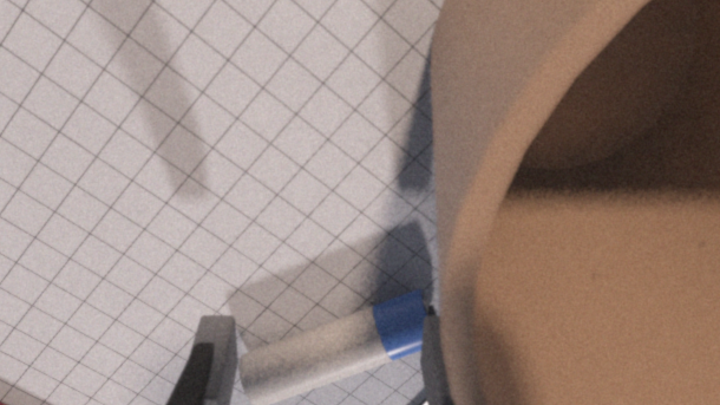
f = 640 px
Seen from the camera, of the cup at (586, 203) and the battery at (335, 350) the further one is the battery.
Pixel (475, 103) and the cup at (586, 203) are 3 inches apart.
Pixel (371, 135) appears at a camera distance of 6 inches.
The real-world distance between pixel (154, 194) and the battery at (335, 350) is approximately 2 inches.
